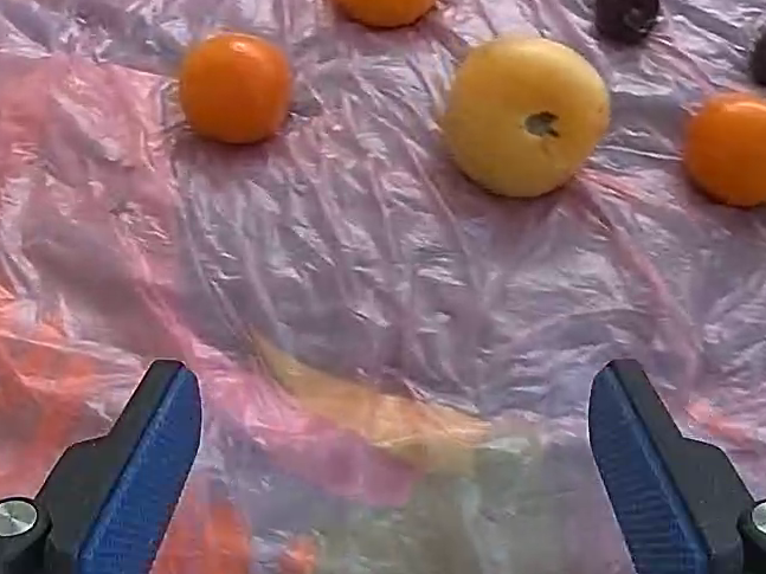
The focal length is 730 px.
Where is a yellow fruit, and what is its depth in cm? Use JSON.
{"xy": [526, 109], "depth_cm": 21.5}
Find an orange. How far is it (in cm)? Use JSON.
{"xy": [237, 83], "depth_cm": 22.7}
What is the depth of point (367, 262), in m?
0.207
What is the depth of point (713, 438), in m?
0.175
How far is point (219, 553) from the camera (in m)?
0.151
